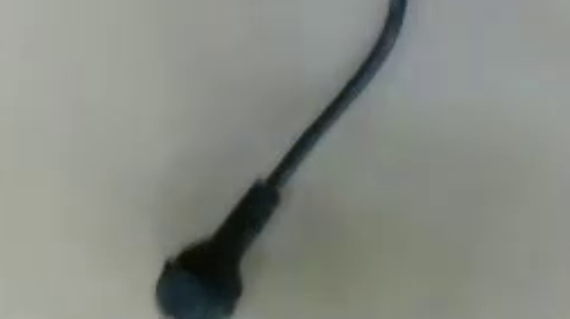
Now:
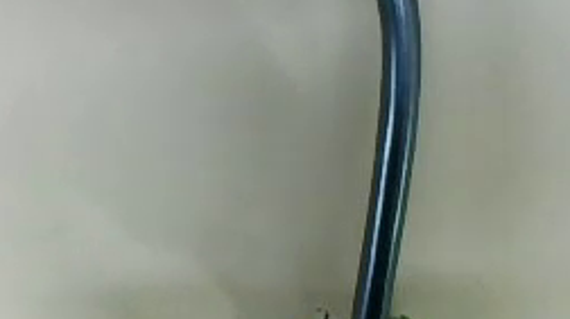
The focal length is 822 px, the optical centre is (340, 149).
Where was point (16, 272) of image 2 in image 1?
[122, 71]
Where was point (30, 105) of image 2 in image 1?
out of view
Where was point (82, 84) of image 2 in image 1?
out of view
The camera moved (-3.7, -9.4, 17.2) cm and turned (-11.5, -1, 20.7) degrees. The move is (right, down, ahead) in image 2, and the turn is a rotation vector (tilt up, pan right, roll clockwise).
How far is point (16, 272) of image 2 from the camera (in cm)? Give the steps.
Same point in image 1: (122, 71)
Lens distortion: too large to triangulate
Estimated depth ≈ 16.8 cm
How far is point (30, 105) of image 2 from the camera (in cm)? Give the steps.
Same point in image 1: out of view, so can't triangulate
Estimated depth ≈ 15.4 cm
